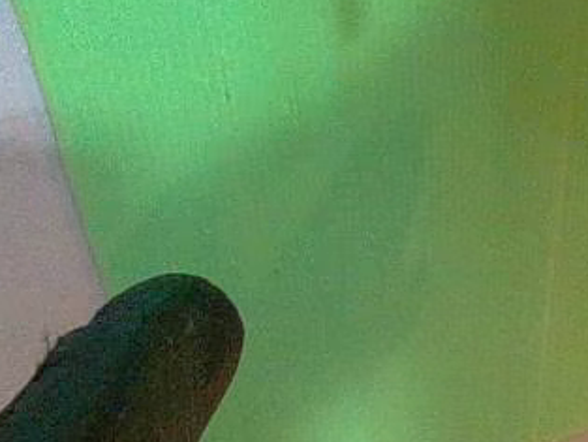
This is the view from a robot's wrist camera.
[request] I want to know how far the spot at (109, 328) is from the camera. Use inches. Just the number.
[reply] 3
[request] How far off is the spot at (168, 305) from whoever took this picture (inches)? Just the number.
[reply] 4
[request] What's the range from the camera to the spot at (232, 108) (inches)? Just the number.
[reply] 9
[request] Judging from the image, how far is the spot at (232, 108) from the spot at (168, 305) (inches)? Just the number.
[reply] 6
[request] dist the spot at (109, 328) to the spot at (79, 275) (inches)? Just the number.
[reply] 6
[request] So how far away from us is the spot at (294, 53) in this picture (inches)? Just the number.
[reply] 9
